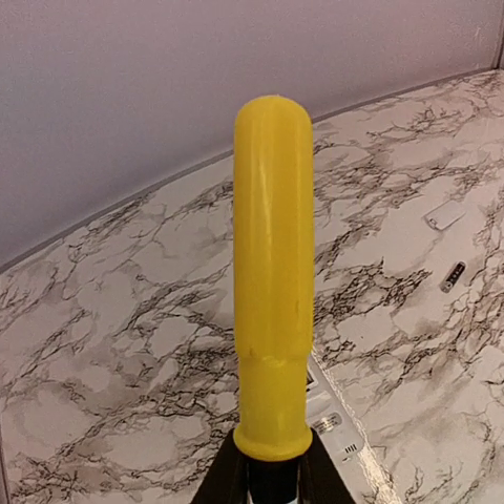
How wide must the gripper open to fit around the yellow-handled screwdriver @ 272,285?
~1.6 cm
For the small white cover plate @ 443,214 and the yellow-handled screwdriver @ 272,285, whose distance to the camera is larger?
the small white cover plate
